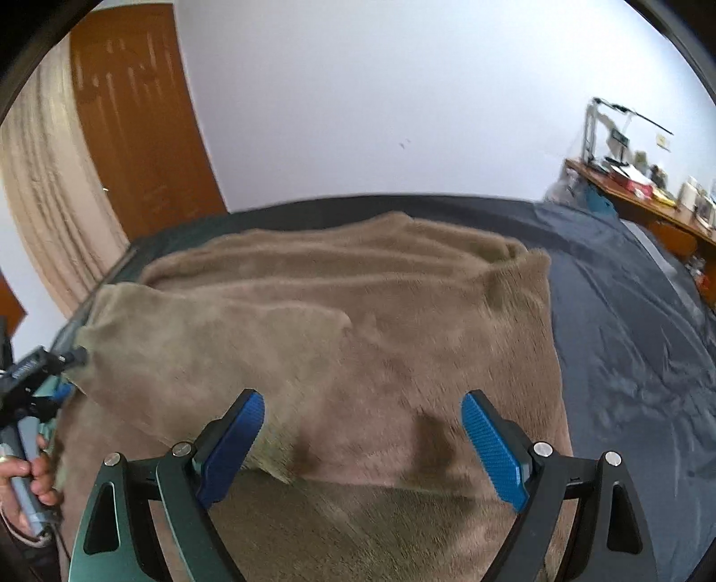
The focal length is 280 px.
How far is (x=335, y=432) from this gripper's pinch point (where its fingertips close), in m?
0.027

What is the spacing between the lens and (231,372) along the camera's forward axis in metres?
0.152

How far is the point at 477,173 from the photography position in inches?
45.93

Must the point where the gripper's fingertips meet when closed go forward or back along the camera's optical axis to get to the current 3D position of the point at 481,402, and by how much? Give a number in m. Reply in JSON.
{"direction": "back", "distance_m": 0.035}

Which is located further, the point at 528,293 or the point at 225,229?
the point at 225,229

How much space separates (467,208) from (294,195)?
1346 mm

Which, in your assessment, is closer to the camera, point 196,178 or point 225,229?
point 225,229

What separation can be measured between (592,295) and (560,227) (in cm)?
13.8

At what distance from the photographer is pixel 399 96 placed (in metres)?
0.973

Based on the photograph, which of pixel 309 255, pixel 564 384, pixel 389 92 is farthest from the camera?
pixel 389 92

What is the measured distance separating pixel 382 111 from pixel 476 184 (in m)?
0.593

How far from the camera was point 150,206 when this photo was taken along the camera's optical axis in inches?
41.52

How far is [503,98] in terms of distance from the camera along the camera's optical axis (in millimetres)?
856

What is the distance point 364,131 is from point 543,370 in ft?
4.490

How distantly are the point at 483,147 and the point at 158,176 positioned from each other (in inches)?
67.10

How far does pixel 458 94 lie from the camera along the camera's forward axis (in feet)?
2.970

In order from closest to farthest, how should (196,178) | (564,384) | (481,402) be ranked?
(481,402) → (564,384) → (196,178)

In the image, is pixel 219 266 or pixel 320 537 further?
pixel 219 266

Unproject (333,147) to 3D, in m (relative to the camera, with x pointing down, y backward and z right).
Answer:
(-0.855, -1.222, -0.146)

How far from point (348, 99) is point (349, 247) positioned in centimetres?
122.8

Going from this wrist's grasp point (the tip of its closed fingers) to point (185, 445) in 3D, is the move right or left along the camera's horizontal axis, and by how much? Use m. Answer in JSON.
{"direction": "left", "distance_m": 0.058}

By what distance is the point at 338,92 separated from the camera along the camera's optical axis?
1.000 m

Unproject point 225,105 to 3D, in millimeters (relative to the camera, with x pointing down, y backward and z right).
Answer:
(-1184, -1085, -772)

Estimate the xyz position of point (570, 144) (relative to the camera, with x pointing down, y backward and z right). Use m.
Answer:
(-0.863, -0.893, 1.060)

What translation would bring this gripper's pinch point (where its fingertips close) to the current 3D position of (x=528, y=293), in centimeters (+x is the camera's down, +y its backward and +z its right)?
(-5.1, -3.4, 11.2)

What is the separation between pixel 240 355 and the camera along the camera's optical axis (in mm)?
159

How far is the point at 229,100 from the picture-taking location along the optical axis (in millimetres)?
1059
